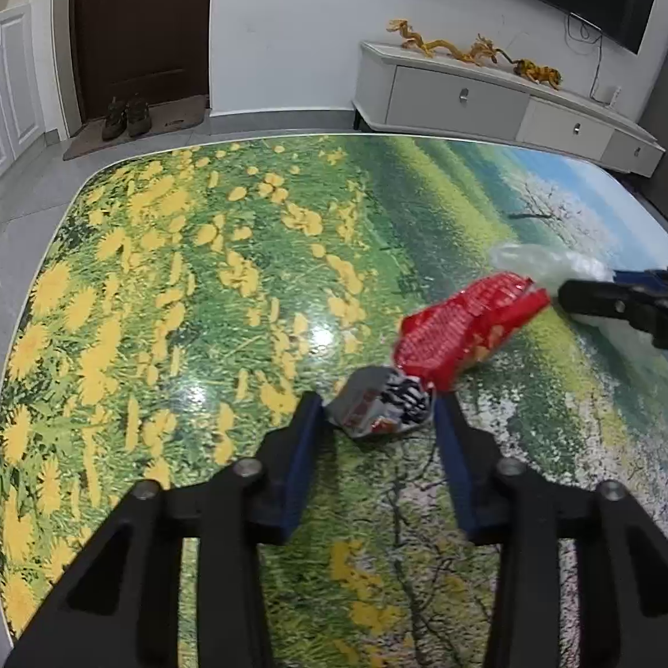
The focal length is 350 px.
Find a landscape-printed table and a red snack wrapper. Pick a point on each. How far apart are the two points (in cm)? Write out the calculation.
Landscape-printed table: at (183, 277), depth ~ 16.0 cm
Red snack wrapper: at (471, 329), depth ~ 13.5 cm
Gap in the image plane ~ 13.8 cm
Depth gap = 16.0 - 13.5 = 2.5 cm
Distance = sqrt(gap in the image plane**2 + depth gap**2) = sqrt(13.8**2 + 2.5**2) = 14.0 cm
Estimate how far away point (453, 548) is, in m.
0.103
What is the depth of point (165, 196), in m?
0.200
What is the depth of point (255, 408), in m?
0.126
